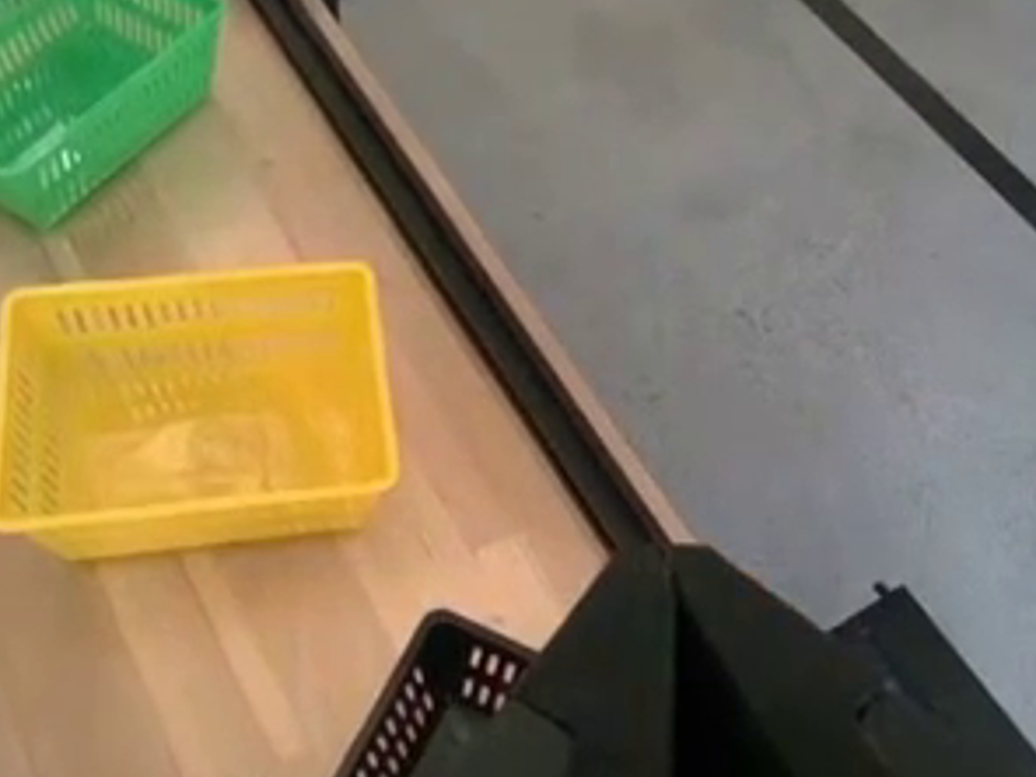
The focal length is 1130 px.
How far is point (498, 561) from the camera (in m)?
0.479
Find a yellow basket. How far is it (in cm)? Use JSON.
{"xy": [190, 386], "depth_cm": 50.7}
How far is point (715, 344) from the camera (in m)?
1.540
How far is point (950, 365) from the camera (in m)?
1.570
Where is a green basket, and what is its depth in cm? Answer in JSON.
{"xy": [43, 71], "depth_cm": 60.4}
